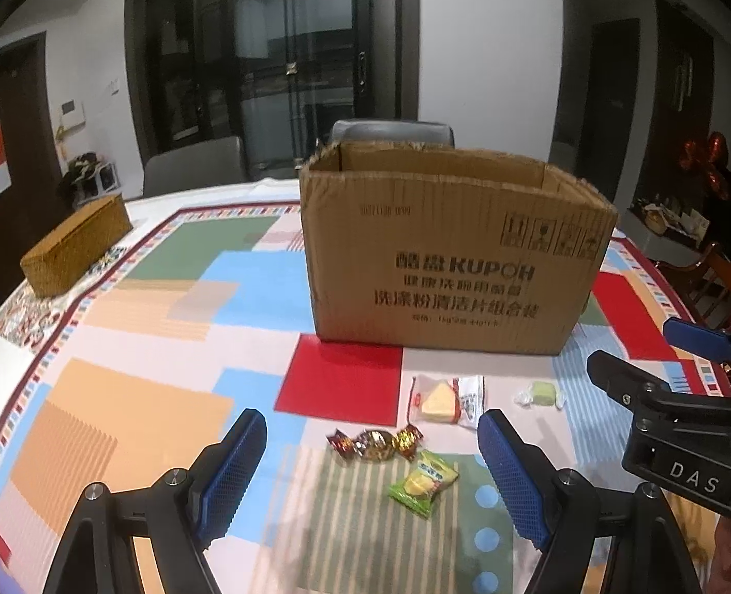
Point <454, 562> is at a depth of 13.6 centimeters.
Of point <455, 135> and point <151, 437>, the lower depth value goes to point <151, 437>.
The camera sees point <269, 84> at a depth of 124.1 centimeters.
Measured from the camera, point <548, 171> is 27.9 centimeters away.
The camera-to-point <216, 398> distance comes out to 23.6 centimeters.
